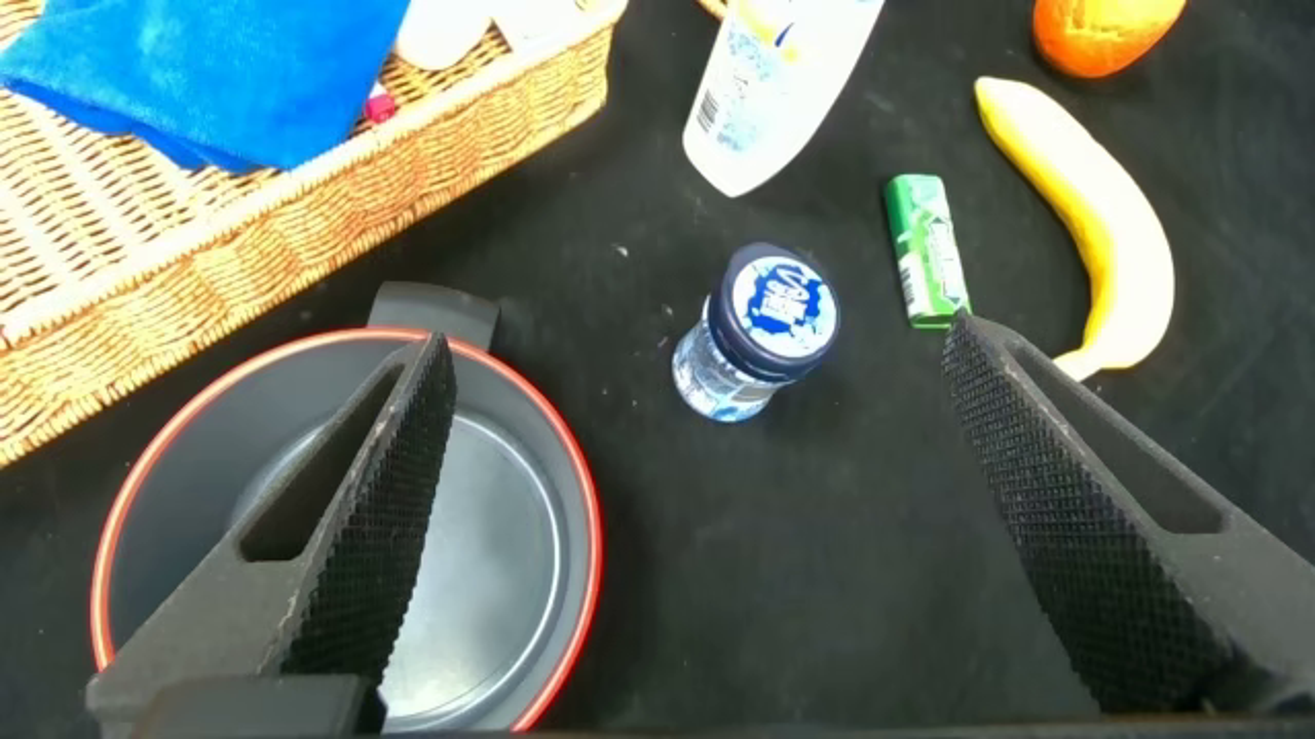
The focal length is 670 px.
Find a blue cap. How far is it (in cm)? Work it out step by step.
Location: (773, 308)
Edge pixels: (743, 371), (804, 259)
Size in pixels = sqrt((804 - 743)^2 + (371 - 259)^2) = 128 px
Real size ≈ 4.9 cm
Depth = focal length * real size / size in pixels = 670 * 4.9 / 128 = 25.6 cm
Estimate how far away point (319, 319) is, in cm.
28.8
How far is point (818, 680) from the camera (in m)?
0.275
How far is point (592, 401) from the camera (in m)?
0.296
